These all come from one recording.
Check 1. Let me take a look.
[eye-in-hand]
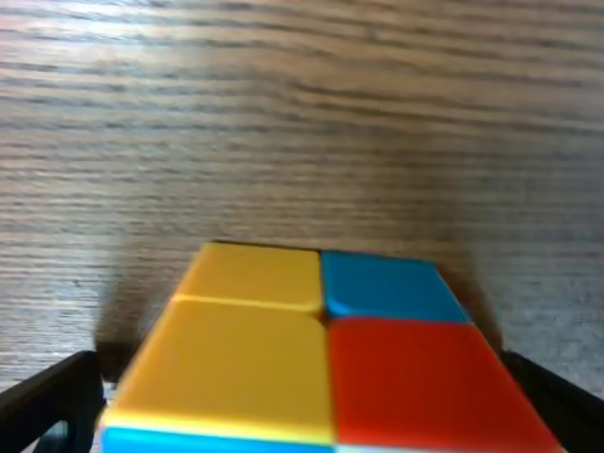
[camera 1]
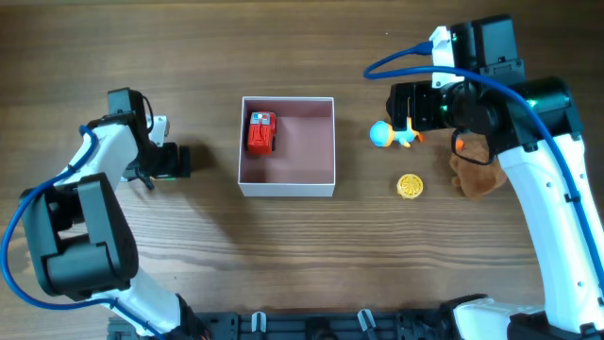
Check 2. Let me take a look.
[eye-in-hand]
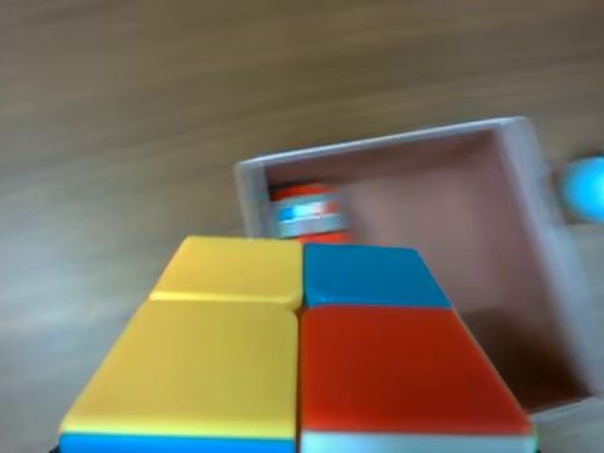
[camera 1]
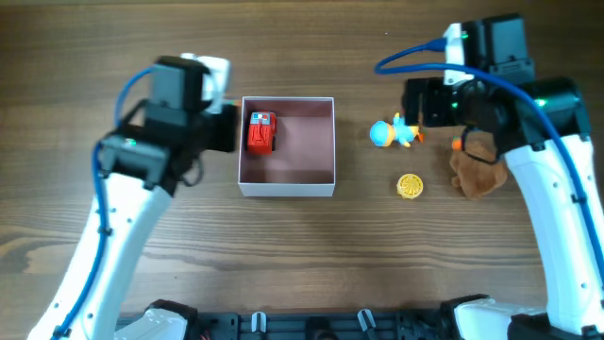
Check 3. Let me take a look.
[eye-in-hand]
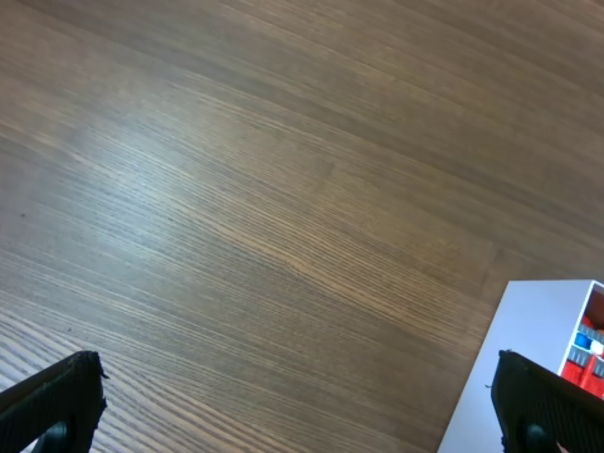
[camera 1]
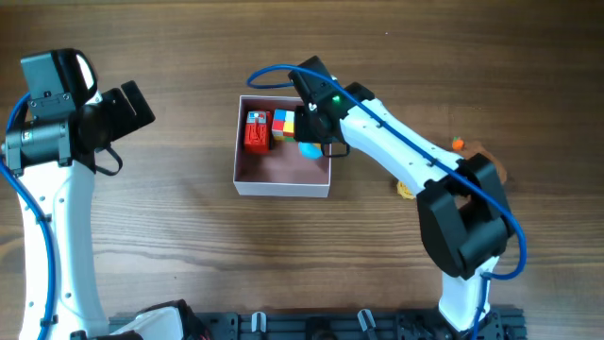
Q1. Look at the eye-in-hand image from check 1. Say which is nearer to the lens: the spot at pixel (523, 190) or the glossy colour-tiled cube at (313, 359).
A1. the glossy colour-tiled cube at (313, 359)

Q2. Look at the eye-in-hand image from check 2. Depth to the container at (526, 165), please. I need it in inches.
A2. 11.2 inches

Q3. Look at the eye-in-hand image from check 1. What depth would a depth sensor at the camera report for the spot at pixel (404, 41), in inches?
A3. 2.9 inches

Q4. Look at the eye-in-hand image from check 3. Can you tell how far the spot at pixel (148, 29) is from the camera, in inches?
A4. 13.9 inches

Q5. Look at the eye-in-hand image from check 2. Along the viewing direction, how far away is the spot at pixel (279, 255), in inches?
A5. 3.4 inches

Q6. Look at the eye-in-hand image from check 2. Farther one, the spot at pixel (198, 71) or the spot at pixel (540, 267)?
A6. the spot at pixel (198, 71)

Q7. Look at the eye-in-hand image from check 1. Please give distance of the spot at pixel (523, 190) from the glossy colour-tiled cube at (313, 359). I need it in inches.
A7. 2.2 inches

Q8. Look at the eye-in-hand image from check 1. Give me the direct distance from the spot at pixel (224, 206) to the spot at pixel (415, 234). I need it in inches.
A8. 1.6 inches

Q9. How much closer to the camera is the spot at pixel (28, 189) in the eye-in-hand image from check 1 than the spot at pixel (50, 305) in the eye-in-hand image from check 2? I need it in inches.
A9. 9.3 inches

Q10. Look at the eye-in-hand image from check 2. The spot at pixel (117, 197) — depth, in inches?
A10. 13.5 inches

